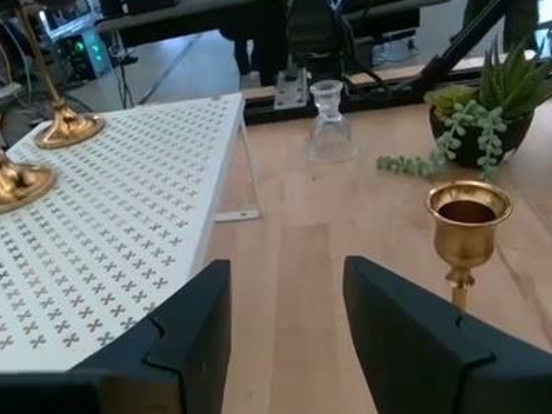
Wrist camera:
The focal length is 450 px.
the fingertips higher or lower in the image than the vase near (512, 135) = lower
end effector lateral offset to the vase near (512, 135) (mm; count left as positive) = -262
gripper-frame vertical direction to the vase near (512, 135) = down
